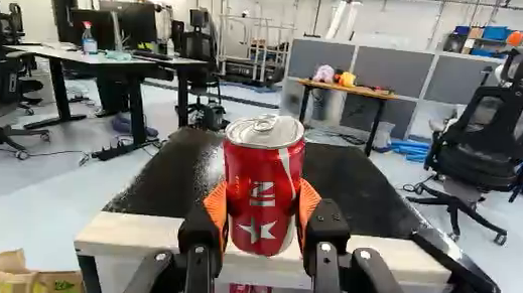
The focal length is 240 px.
object width the red can: 54 mm
